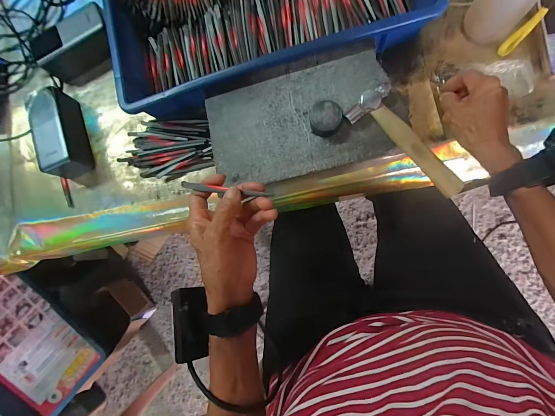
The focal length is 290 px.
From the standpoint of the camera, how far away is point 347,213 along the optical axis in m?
0.93

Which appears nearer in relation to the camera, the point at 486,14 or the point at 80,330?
the point at 486,14

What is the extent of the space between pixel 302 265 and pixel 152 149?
300mm

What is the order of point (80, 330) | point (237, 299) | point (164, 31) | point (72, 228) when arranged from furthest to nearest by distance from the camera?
point (80, 330) > point (72, 228) > point (164, 31) > point (237, 299)

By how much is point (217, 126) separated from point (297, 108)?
0.353ft

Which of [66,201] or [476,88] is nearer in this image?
[476,88]

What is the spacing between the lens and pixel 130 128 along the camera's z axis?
1.521 ft

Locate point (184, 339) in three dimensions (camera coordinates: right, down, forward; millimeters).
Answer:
(-88, 125, 277)

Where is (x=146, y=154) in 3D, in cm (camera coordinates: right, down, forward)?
(-19.3, -7.9, 43.0)

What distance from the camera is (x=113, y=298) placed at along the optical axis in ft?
2.81

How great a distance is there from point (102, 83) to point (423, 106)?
1.629 feet

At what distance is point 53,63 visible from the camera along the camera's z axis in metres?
0.45

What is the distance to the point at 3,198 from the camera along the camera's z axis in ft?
1.64

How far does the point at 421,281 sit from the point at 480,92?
267 millimetres

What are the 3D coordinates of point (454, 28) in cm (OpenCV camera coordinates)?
(24.2, -24.6, 39.9)

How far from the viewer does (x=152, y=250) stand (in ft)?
2.82

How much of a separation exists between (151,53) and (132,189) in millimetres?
205

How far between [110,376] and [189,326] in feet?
3.09

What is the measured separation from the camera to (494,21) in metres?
0.36

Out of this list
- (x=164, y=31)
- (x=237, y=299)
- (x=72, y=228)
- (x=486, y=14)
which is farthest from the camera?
(x=72, y=228)

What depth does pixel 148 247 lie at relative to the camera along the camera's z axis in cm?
84.8

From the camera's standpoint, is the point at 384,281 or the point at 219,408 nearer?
the point at 219,408

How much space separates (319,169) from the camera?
359 mm
